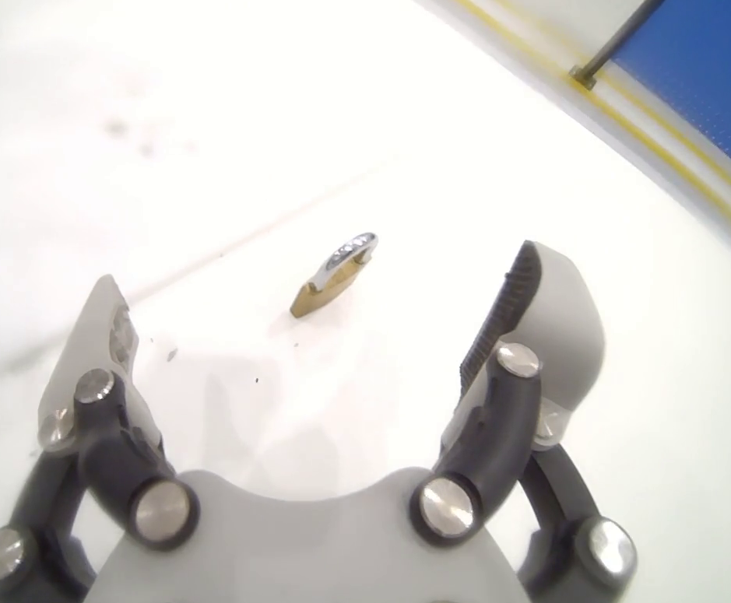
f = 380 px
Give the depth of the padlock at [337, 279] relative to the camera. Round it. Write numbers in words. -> Nineteen centimetres
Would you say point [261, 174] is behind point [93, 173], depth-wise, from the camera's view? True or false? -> True
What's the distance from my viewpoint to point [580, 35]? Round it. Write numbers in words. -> One hundred sixty-eight centimetres
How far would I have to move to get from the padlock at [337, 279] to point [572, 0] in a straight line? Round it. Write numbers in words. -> Two hundred seventeen centimetres
